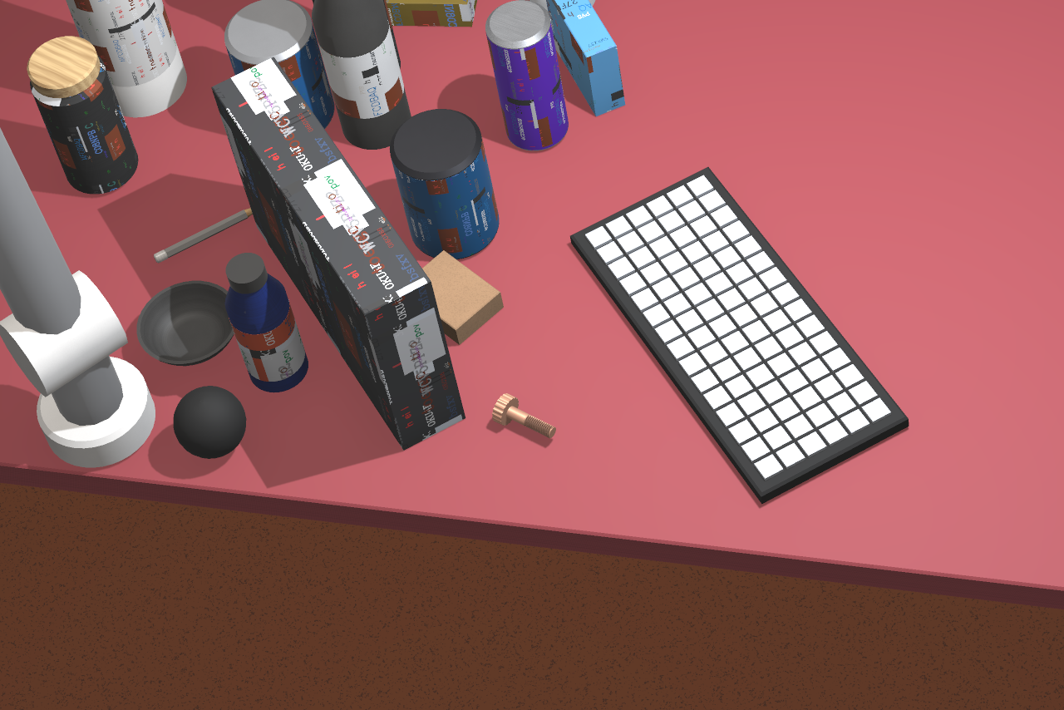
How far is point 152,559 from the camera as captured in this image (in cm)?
303.2

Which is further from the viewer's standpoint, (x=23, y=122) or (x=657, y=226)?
(x=23, y=122)

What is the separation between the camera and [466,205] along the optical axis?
2200 millimetres

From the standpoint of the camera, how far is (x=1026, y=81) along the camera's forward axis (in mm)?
2289

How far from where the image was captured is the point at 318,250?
2057 millimetres

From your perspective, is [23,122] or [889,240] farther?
[23,122]

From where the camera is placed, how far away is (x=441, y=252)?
2.231 metres

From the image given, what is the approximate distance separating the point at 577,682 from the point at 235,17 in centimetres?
89.9

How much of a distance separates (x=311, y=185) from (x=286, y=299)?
0.101 metres

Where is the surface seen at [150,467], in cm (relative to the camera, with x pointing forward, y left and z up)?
(216.7, 30.0, -8.8)

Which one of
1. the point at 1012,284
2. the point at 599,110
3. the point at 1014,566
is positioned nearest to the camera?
the point at 1014,566

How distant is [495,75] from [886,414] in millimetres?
437

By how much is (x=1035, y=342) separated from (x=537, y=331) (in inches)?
15.37

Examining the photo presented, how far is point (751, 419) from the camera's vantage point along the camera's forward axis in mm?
2101

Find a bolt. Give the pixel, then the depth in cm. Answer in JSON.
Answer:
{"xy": [511, 412], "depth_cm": 213.4}

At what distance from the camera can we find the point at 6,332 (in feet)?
6.815

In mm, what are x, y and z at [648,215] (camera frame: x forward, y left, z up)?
(2232, -94, 113)

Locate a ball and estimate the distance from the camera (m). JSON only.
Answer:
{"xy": [209, 421], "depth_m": 2.122}

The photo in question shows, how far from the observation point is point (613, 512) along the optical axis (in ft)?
6.847
